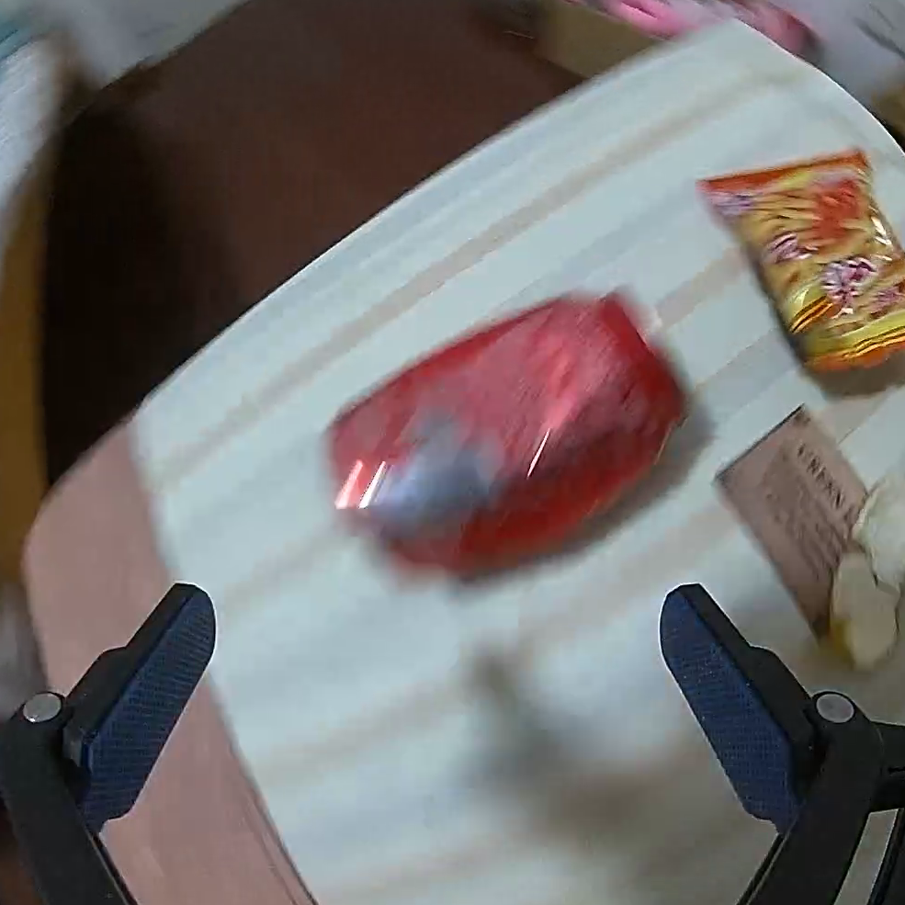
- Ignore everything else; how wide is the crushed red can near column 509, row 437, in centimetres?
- Best guess: 7.5cm.
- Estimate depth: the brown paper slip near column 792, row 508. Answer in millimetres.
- I'd estimate 179mm.
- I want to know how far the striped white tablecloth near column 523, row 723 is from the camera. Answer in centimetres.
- Roughly 18.7cm.
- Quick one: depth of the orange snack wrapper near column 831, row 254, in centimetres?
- About 17.3cm.
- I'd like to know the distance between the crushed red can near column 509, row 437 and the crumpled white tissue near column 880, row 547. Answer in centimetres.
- Somewhere around 14.2cm.
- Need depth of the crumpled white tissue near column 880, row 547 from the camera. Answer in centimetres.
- 15.0cm, roughly.
